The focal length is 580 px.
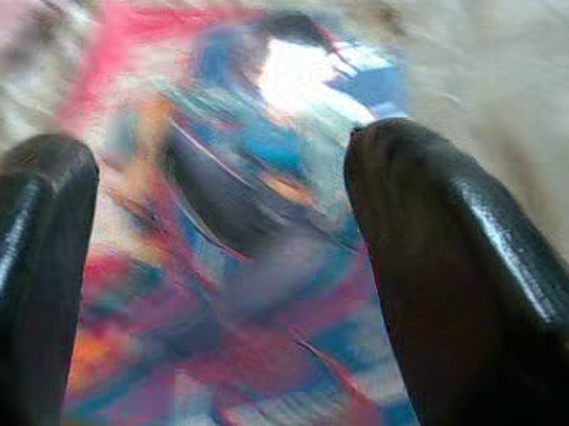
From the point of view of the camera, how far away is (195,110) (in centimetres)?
25.3

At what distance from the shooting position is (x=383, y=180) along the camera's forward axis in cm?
8.9

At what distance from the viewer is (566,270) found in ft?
0.211

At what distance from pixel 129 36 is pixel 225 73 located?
0.057 metres

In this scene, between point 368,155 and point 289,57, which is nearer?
point 368,155

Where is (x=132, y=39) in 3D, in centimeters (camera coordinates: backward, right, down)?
(-28.0, -7.7, -8.7)

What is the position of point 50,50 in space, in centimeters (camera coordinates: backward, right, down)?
(-27.6, -11.8, -8.2)

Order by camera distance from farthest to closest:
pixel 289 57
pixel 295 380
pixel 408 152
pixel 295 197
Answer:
pixel 289 57
pixel 295 197
pixel 295 380
pixel 408 152

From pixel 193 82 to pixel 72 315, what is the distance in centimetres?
20.2

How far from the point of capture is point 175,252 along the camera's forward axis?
0.690 feet

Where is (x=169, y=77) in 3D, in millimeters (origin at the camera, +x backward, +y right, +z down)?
(-265, -55, -64)

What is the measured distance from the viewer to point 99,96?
0.257m

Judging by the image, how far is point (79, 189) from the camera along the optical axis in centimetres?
8.2

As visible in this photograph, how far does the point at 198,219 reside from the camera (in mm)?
219

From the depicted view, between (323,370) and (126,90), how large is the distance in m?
0.156

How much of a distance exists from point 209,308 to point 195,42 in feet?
0.479

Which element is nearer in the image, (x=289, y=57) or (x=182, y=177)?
(x=182, y=177)

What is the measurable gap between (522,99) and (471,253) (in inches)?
10.07

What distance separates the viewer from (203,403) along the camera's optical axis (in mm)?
182

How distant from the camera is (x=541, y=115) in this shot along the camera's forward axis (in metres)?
0.289

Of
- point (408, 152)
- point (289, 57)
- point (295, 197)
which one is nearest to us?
point (408, 152)

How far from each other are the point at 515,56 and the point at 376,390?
0.209 metres

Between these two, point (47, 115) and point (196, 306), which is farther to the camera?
point (47, 115)
